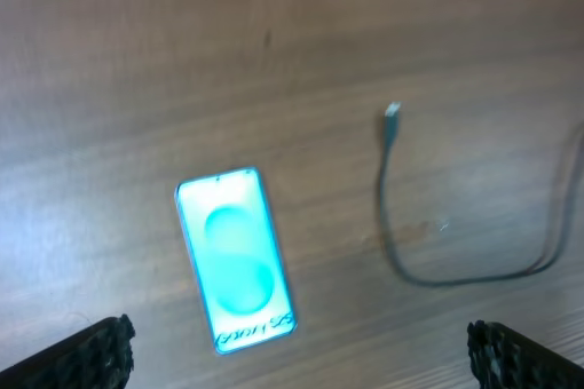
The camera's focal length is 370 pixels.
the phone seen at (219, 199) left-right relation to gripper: Left.
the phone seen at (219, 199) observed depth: 12.2 inches.
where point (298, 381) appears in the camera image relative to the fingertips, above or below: Below.
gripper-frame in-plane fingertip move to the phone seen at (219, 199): Left by 2.9 inches; down by 2.3 inches.
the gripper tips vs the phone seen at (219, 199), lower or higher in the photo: Lower.
